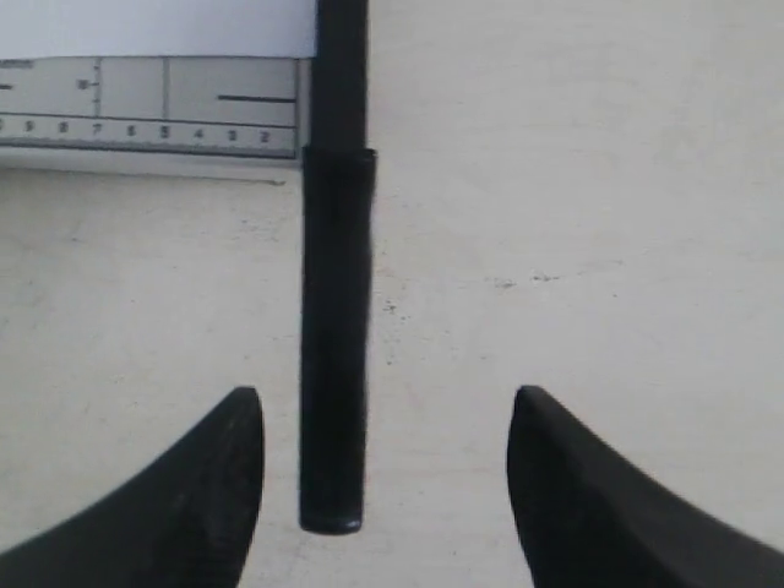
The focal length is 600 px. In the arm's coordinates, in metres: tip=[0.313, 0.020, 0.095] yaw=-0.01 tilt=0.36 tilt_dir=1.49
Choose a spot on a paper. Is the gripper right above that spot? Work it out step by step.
Paper: at (37, 27)
Spot straight below the gripper: (375, 353)
Gap right in the picture ≈ -0.106 m
Gap up in the picture ≈ 0.103 m
Picture right, in the arm's axes = (cos(yaw), sin(yaw)) = (cos(-0.01), sin(-0.01)) = (1.000, -0.010)
Picture up, in the arm's axes = (-sin(yaw), cos(yaw)) = (0.010, 1.000)
Move = gap right * picture right + gap up * picture up = -0.106 * (1.000, -0.010) + 0.103 * (0.010, 1.000) = (-0.105, 0.104) m
New position = tip + move = (0.313, 0.020) + (-0.105, 0.104) = (0.208, 0.124) m
Length of the move = sqrt((-0.105)^2 + 0.104^2) = 0.148 m
Lined up (within 0.02 m)? 0.148 >= 0.02, so no
